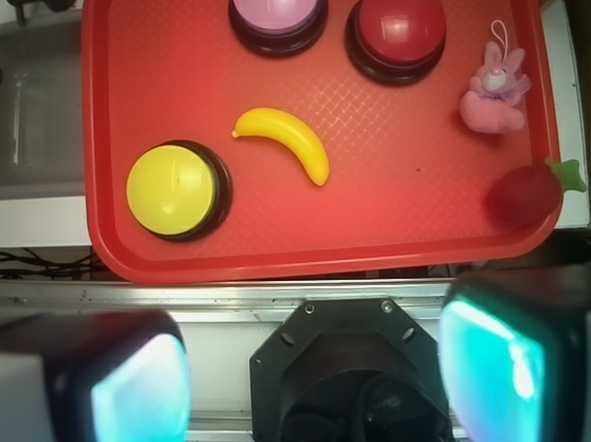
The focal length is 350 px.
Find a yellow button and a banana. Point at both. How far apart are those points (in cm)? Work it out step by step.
Yellow button: at (173, 189), depth ~ 27.0 cm
Banana: at (284, 141), depth ~ 28.7 cm
Offset in the image plane ~ 9.4 cm
Depth offset = 28.7 - 27.0 = 1.7 cm
Distance = sqrt(offset in the image plane**2 + depth offset**2) = sqrt(9.4**2 + 1.7**2) = 9.6 cm
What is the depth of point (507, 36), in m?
0.307
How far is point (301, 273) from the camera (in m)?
0.293
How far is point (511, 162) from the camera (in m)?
0.306
